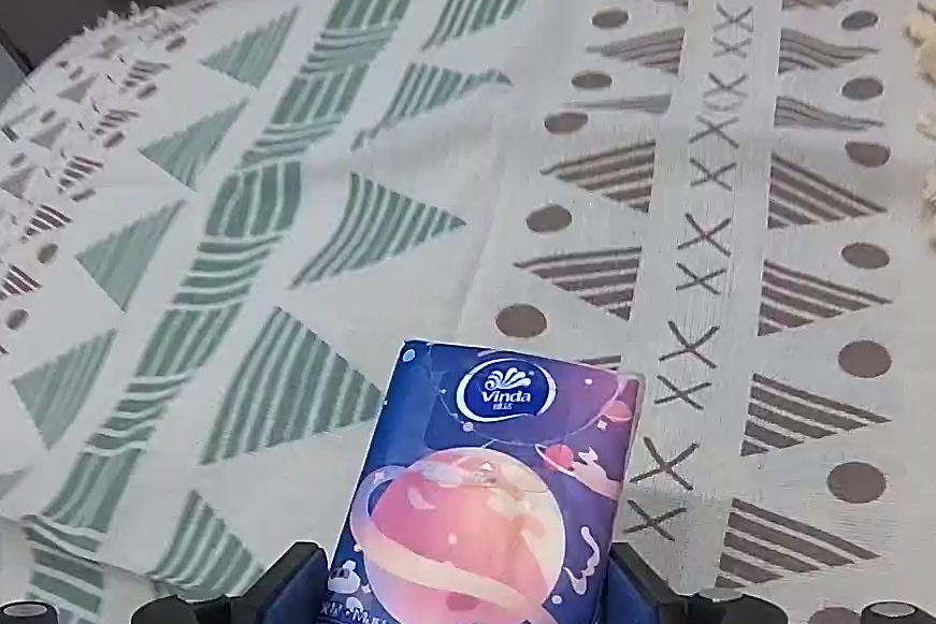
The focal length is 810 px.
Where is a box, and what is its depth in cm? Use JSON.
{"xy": [465, 590], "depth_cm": 12.1}
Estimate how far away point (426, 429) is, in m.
0.137
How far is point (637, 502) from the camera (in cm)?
23.5
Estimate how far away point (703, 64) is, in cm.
32.3
